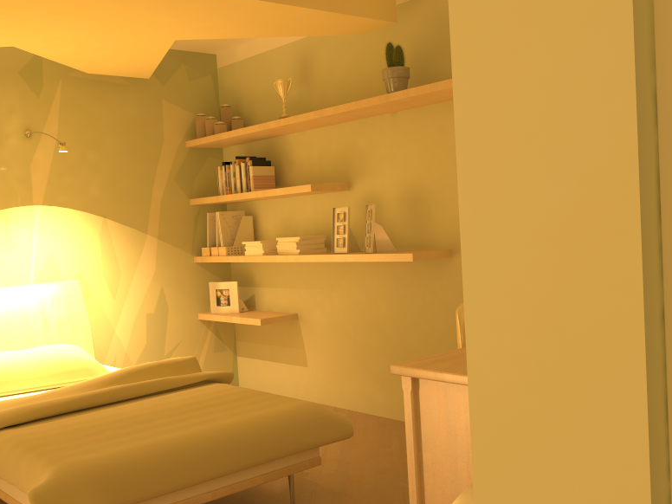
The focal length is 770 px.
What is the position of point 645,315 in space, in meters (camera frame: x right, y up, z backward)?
(0.46, -0.09, -1.14)

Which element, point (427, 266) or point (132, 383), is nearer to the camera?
point (132, 383)

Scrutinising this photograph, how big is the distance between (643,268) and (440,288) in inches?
116

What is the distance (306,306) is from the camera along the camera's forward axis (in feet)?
16.2

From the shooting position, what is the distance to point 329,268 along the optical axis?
474cm

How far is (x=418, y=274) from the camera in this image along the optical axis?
4185mm

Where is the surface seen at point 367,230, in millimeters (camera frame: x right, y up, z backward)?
(173, 115, -4194)

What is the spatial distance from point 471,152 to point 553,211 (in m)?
0.20

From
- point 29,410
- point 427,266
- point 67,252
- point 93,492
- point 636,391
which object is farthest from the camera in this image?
point 67,252

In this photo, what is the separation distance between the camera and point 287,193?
4.52 m

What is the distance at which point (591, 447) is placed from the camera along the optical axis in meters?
1.21

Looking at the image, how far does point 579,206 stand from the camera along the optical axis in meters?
1.20

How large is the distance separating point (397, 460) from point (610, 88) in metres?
2.79

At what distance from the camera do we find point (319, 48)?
184 inches

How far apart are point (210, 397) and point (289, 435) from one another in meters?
0.55

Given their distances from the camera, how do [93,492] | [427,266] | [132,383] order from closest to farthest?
1. [93,492]
2. [132,383]
3. [427,266]

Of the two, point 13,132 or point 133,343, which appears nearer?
point 13,132

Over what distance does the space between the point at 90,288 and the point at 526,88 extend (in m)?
4.10

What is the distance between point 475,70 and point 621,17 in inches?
10.7

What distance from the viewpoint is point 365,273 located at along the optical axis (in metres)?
4.51

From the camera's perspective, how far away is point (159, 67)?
5219mm

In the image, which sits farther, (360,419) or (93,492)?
(360,419)

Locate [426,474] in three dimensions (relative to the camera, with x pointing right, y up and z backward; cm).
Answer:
(27, -65, -224)
